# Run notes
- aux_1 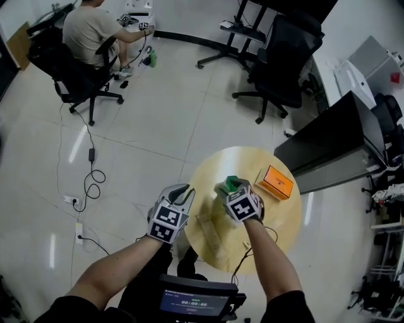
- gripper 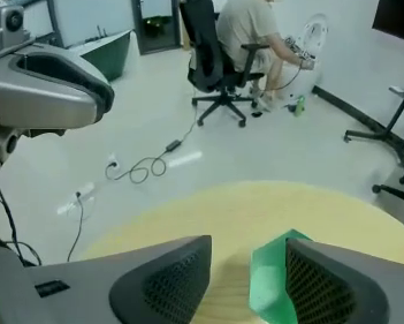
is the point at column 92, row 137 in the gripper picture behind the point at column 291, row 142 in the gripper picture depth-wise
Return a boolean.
True
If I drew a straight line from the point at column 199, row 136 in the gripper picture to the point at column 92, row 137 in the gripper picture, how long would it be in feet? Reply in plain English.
6.4 ft
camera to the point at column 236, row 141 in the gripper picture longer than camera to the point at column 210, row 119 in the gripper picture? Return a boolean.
False
